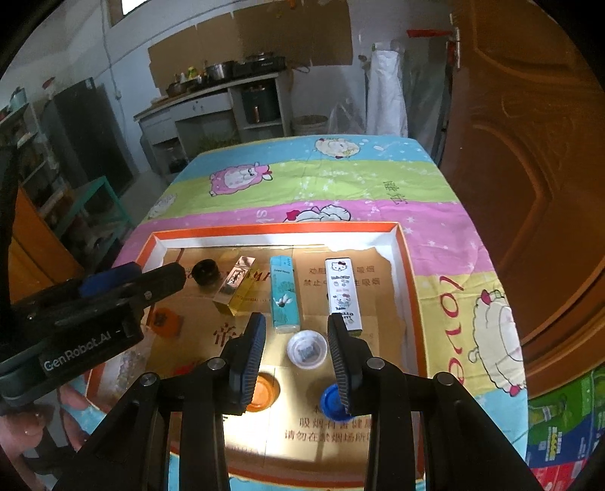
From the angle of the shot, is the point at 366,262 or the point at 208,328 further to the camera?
the point at 366,262

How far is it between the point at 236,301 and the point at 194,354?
63 millimetres

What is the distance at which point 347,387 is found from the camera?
7.4 centimetres

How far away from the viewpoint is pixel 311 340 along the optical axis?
6.70 inches

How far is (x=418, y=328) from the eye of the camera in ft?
0.507

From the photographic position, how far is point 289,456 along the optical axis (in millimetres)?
126

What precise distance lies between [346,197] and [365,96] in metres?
1.758

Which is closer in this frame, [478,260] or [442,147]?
[478,260]

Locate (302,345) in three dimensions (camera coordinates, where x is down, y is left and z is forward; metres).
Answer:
(0.066, -0.003, 0.169)

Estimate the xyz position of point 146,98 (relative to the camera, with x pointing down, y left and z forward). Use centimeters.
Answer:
(-160.7, 152.4, 155.2)

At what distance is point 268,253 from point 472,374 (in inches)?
9.41

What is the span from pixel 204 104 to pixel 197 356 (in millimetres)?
1642

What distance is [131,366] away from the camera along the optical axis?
161 mm

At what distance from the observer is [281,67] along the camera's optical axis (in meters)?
1.110

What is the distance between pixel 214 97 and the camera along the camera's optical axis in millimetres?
1200

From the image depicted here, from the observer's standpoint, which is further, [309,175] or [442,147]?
[442,147]

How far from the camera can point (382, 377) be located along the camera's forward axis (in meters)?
0.071

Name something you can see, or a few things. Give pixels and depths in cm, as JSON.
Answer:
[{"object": "orange round lid", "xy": [263, 391], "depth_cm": 15.4}, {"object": "orange-rimmed cardboard tray", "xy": [407, 287], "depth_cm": 18.4}, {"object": "black round lid", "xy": [206, 272], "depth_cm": 23.3}, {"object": "blue plastic cap", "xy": [331, 402], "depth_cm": 14.2}, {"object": "gold rectangular case", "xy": [235, 289], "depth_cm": 20.3}, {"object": "white cartoon-printed lighter", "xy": [342, 296], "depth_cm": 19.2}]
